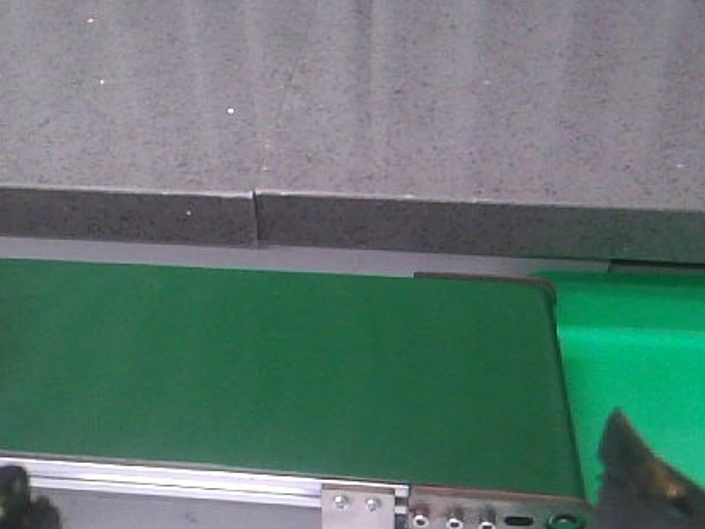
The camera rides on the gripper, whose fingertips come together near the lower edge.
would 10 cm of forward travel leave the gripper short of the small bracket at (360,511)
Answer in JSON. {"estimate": true}
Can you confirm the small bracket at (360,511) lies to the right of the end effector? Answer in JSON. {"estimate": true}
